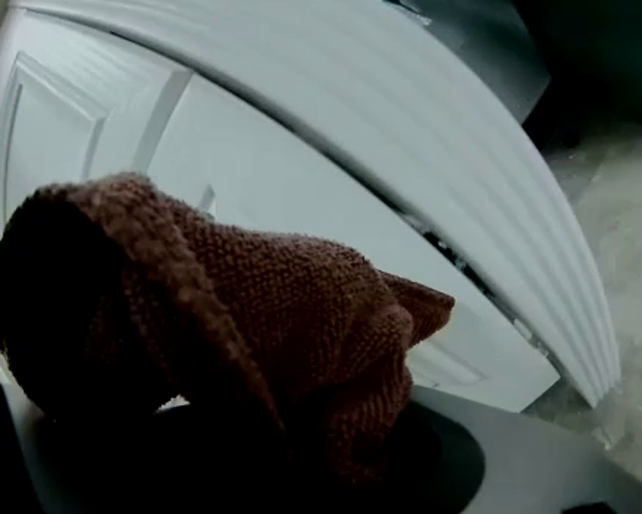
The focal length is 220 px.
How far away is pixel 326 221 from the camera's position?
72mm

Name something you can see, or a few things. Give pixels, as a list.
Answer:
- cloth (226, 307)

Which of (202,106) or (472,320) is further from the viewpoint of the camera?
(472,320)

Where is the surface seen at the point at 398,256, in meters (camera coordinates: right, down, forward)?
(0.028, 0.000, 0.076)

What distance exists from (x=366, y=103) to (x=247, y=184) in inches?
1.73

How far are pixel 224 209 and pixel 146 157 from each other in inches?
1.58

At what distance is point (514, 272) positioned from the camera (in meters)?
0.07

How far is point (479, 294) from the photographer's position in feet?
0.27

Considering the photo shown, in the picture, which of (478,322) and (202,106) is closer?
(202,106)

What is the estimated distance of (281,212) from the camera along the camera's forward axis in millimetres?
72

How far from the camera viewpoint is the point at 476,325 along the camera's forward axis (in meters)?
0.09

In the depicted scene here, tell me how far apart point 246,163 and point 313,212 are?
2.7 centimetres

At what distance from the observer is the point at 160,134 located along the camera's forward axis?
2.59 inches

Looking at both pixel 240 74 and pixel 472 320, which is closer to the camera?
pixel 240 74

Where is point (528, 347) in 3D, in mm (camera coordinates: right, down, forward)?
(115, 49, 89)

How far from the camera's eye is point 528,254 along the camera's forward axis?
0.224ft

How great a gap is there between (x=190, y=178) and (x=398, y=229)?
0.242 feet

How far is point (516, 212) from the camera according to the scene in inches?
2.50
